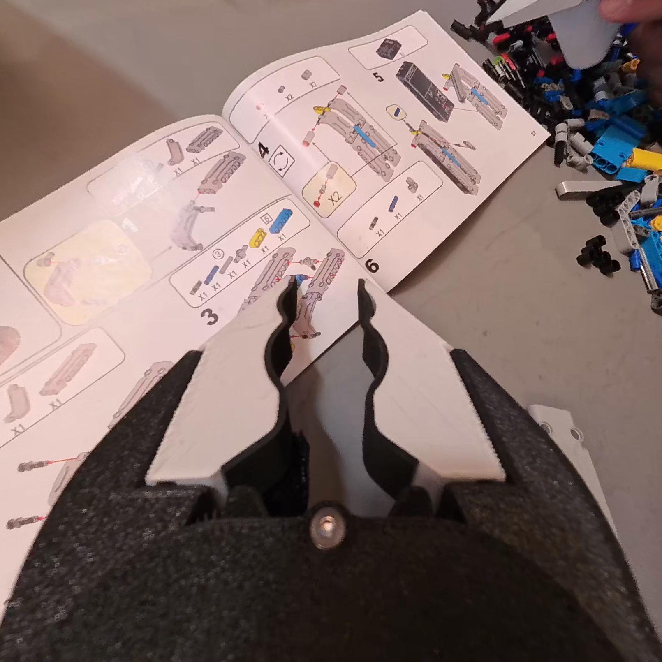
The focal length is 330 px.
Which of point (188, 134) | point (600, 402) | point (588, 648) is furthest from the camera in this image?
point (600, 402)

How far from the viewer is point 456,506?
0.205 feet

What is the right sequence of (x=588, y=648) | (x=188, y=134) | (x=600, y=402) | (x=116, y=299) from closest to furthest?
1. (x=588, y=648)
2. (x=116, y=299)
3. (x=188, y=134)
4. (x=600, y=402)

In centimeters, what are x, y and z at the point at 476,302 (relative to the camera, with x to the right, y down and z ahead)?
(8.1, -1.7, 18.4)

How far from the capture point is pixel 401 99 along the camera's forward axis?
19.2cm

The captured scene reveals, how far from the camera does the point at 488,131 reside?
0.211 meters

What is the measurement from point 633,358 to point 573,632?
0.223 metres

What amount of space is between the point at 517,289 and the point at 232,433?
0.606ft

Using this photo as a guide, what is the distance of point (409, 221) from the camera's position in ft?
0.552

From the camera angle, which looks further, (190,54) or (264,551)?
(190,54)

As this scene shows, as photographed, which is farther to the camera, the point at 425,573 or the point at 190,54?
the point at 190,54

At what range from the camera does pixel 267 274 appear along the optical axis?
155mm

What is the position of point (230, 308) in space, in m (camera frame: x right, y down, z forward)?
(-0.045, -0.011, 0.147)

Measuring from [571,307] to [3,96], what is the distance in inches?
12.31

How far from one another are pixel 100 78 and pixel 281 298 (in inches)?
6.04

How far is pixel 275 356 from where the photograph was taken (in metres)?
0.099

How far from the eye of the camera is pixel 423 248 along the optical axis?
0.549ft

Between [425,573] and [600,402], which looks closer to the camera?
[425,573]

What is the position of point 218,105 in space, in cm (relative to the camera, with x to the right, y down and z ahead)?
(-6.0, -12.1, 17.0)

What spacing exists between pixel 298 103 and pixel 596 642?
8.06 inches

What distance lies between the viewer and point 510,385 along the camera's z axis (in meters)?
0.178

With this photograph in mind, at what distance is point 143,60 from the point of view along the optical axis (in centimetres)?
16.5

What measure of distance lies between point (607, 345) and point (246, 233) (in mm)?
219
